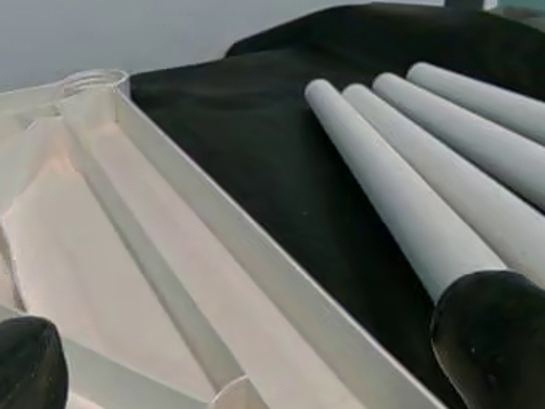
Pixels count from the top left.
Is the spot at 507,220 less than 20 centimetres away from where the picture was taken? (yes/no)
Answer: No
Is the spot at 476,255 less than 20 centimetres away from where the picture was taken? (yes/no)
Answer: No
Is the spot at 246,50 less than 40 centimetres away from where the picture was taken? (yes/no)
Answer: No
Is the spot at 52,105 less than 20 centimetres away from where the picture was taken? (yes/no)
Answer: No
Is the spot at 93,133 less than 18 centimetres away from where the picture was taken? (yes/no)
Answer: No
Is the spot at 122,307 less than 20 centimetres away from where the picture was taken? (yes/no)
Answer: No
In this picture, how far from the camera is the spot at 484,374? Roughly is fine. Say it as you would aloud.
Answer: Nine centimetres
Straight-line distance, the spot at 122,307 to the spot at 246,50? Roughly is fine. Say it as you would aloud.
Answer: Fifty-one centimetres
